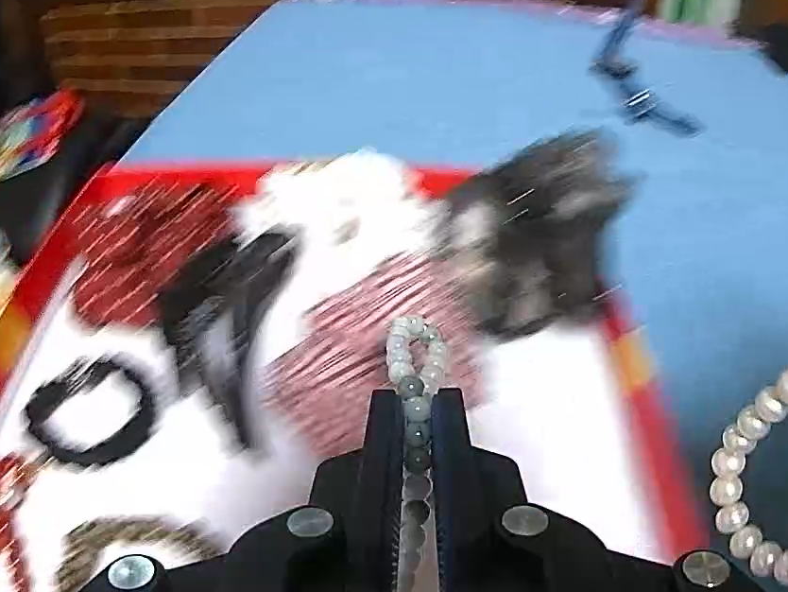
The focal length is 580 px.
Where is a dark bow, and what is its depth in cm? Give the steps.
Location: (537, 229)
Opposite edges: (458, 285), (630, 199)
Apparent size = sqrt((630 - 458)^2 + (285 - 199)^2) = 192 px
Actual size: about 7.7 cm
Distance = focal length * actual size / apparent size = 580 * 7.7 / 192 = 23.3 cm
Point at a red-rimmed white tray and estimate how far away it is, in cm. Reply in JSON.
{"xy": [626, 328], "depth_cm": 22.4}
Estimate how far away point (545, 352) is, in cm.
24.6
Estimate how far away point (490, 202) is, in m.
0.260
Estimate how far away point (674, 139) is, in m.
0.427
